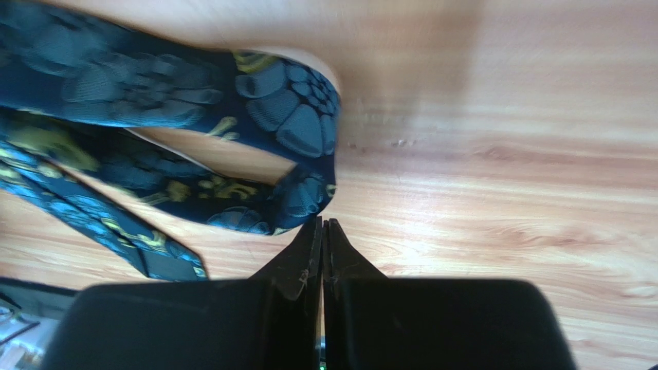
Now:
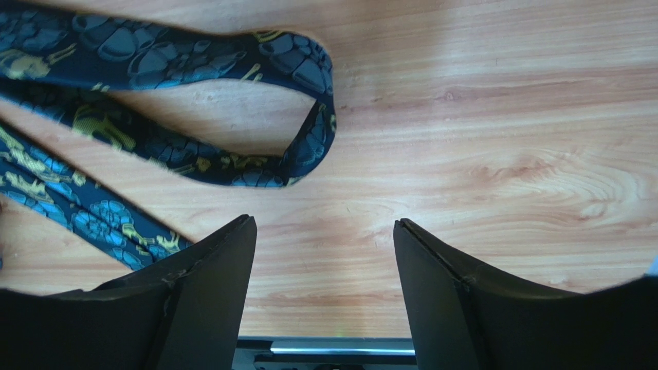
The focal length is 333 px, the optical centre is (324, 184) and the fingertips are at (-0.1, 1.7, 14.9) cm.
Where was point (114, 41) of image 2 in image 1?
[47, 44]
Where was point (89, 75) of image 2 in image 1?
[13, 92]
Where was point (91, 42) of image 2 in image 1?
[16, 42]
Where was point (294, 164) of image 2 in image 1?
[283, 212]
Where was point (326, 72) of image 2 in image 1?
[328, 121]
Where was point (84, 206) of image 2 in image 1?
[60, 196]
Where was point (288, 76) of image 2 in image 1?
[270, 135]
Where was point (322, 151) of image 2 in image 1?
[316, 209]
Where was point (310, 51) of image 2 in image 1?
[309, 90]
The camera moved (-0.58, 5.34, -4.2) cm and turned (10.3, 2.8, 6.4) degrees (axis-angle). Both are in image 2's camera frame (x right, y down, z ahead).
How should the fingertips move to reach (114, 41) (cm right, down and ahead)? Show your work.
Match in image 1: (47, 44)
Lens distortion: small
Corrected for the turn = (47, 44) rotated by (-10.3, -2.8, -6.4) degrees = (22, 137)
Parallax in y = 137 − 41 = 96 px
Pixels from centre = 137 − 184 = -47 px
Depth = (focal length × move down − pixels from centre × move ahead) ÷ parallax = (333 × 5.34 − (-47) × (-4.2)) ÷ 96 = (1778.22 − 197.4) ÷ 96 = 1580.82 ÷ 96 = 16.5 cm
Right of the camera ≈ -10.6 cm
Down from the camera ≈ -7.2 cm
From the fingertips = (right, down, depth) − fingertips = (-10.6, -7.2, 16.5) − (-0.1, 1.7, 14.9) = (-10.5, -8.9, 1.6) cm
Would closing now pinch that exact spot? no
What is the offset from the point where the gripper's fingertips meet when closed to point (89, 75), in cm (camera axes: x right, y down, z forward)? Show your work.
Match in image 1: (13, 92)
Lens distortion: small
Corrected for the turn = (13, 92) rotated by (-10.3, -2.8, -6.4) degrees = (-16, 188)
Parallax in y = 188 − 75 = 113 px
Pixels from centre = 188 − 184 = 4 px
Depth = (focal length × move down − pixels from centre × move ahead) ÷ parallax = (333 × 5.34 − 4 × (-4.2)) ÷ 113 = (1778.22 − (-16.8)) ÷ 113 = 1795.02 ÷ 113 = 15.9 cm
Right of the camera ≈ -11.4 cm
Down from the camera ≈ -5.3 cm
From the fingertips = (right, down, depth) − fingertips = (-11.4, -5.3, 15.9) − (-0.1, 1.7, 14.9) = (-11.3, -7.0, 1.0) cm
Would closing now pinch that exact spot? no
